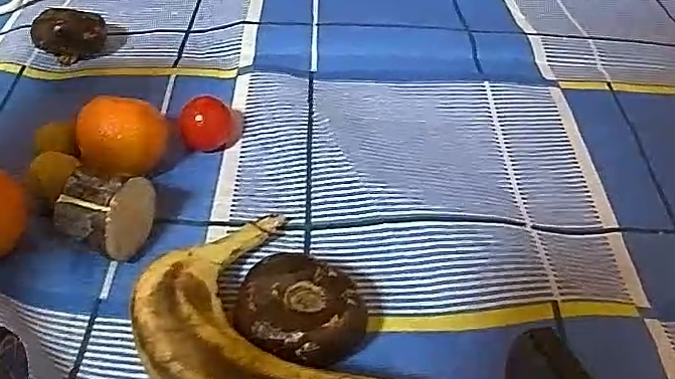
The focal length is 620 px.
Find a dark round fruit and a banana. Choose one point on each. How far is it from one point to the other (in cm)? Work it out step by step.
Dark round fruit: pixel (302, 307), depth ≈ 19.8 cm
Banana: pixel (270, 375), depth ≈ 17.4 cm
Difference across the image ≈ 1.8 cm
Depth difference = 19.8 - 17.4 = 2.4 cm
Distance = √(difference across the image² + depth difference²) = √(1.8² + 2.4²) = 3.0 cm
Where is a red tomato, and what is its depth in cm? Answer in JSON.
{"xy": [206, 124], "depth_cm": 28.4}
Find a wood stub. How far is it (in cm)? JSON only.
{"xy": [109, 214], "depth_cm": 22.1}
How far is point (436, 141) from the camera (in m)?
0.287
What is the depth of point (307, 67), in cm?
33.5
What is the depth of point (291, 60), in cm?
34.2
